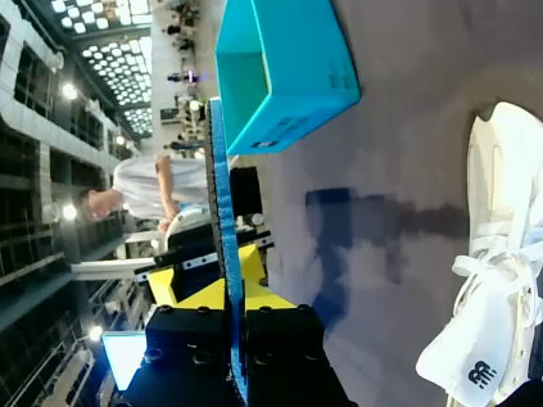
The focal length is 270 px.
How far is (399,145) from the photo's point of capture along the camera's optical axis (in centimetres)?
30.3

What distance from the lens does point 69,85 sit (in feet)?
17.857

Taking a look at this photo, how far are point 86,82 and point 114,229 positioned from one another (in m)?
4.723

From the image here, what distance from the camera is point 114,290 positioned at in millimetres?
6671

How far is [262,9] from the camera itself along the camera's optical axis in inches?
12.24

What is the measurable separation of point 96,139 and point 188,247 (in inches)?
343.25

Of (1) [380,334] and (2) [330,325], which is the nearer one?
(1) [380,334]

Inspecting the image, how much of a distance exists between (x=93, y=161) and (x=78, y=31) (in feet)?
12.909

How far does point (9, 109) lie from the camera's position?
313.7 cm

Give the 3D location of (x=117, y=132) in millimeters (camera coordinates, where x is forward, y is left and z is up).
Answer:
(7213, 4765, 2161)

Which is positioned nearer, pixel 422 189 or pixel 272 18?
pixel 422 189

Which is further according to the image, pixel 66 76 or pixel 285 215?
pixel 66 76

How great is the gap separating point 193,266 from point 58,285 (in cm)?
665.2

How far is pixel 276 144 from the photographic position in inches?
23.14

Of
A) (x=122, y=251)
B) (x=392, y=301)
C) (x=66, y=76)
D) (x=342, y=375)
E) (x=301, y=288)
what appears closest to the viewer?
(x=392, y=301)

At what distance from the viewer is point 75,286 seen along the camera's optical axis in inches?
221.42

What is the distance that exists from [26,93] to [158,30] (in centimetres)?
391.9

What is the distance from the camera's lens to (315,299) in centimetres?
59.6

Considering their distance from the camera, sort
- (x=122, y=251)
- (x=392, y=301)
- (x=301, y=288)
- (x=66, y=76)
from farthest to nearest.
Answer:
(x=122, y=251), (x=66, y=76), (x=301, y=288), (x=392, y=301)

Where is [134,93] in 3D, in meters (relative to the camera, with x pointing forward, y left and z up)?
(6.995, 4.157, 3.367)

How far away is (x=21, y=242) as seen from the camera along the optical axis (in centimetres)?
385.9

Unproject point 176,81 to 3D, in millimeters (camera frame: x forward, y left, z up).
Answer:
(6585, 2574, 3370)

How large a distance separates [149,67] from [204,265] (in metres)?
8.172
